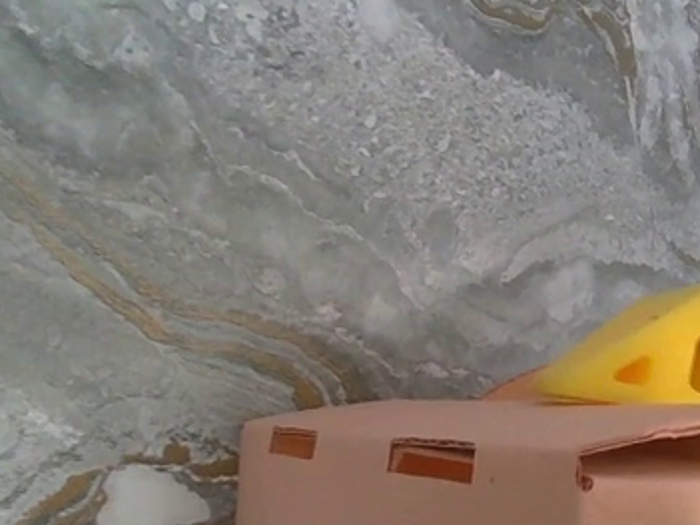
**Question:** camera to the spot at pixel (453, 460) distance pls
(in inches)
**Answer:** 3.8 inches

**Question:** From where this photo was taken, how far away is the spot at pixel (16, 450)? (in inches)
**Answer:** 5.6 inches

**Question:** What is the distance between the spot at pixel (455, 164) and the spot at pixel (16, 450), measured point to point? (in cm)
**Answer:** 12.3 centimetres

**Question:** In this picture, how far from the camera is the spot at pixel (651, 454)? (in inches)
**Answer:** 3.8 inches

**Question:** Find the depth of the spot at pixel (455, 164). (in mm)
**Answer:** 208 millimetres

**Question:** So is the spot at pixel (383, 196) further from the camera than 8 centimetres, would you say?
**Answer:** yes

